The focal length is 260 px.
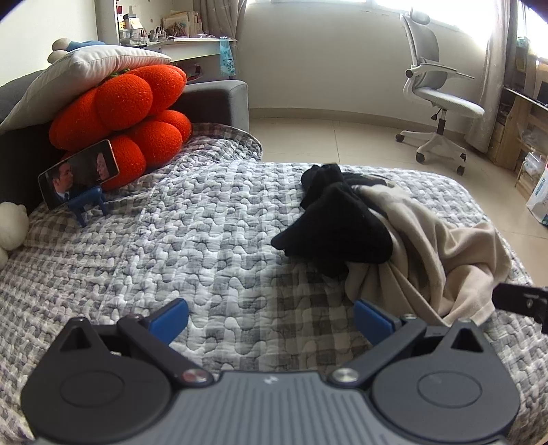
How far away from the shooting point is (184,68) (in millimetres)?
1469

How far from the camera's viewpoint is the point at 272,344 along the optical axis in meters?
0.218

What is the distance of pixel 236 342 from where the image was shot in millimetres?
219

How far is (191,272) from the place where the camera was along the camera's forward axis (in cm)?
28.1

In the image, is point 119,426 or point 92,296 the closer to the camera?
point 119,426

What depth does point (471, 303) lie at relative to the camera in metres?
0.168

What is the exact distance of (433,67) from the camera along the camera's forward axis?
1.008 meters

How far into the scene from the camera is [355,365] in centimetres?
6.6

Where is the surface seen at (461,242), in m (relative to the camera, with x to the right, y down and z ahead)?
(0.216, 0.001, 0.230)

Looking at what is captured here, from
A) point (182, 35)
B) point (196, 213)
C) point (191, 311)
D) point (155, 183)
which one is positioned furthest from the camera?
point (182, 35)

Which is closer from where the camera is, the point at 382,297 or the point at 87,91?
the point at 382,297

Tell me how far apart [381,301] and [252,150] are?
0.593 metres

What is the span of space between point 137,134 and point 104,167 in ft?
0.423

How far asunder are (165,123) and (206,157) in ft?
0.424

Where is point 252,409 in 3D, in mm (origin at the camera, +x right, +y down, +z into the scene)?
(-4, 39, 50)

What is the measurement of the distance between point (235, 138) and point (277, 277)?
525 mm

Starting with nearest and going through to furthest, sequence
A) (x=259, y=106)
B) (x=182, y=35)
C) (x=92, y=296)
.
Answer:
(x=92, y=296)
(x=182, y=35)
(x=259, y=106)

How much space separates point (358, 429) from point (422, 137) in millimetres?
2008

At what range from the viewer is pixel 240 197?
0.390 metres

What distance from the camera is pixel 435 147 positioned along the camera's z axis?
56.12 inches

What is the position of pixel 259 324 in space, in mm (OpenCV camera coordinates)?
(-11, 78, 233)

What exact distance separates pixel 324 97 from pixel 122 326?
221.3 cm

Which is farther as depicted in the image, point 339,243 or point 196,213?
point 196,213
